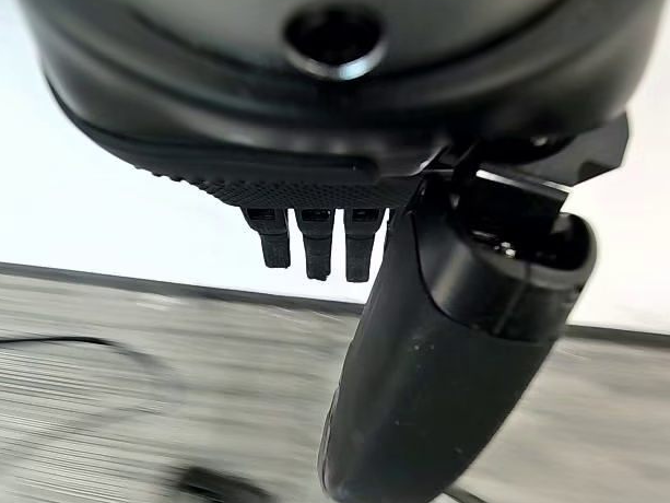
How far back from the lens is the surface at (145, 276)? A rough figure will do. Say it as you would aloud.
Five hundred fifty-five millimetres.
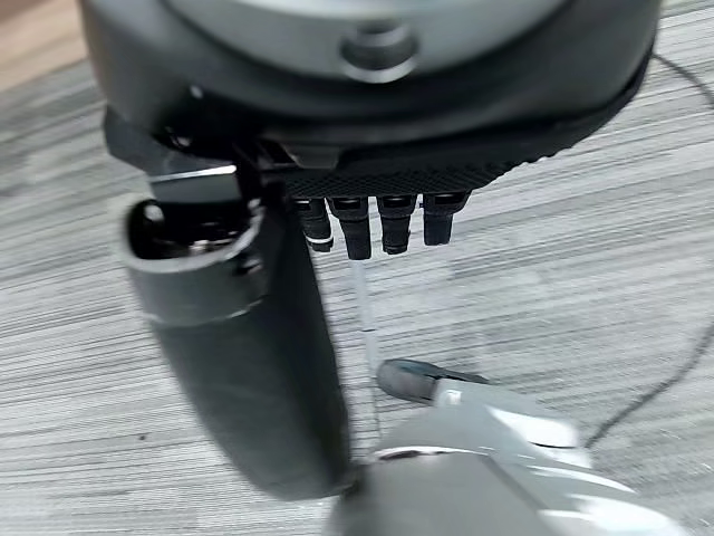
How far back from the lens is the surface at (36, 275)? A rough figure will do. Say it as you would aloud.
Seven hundred twenty-seven millimetres.
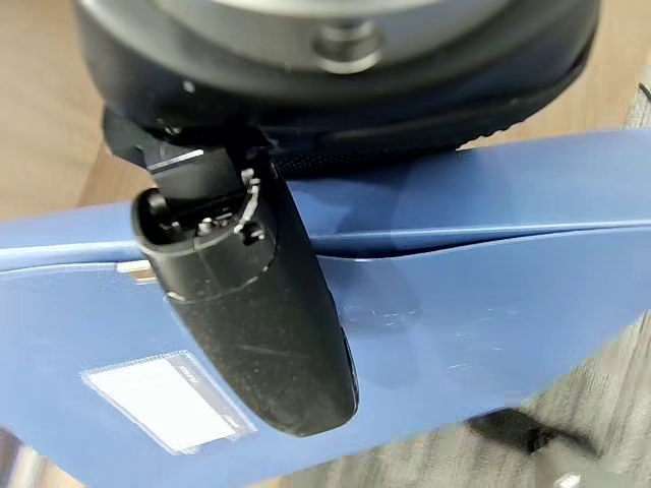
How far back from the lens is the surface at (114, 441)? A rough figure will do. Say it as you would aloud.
One hundred sixty-nine millimetres.
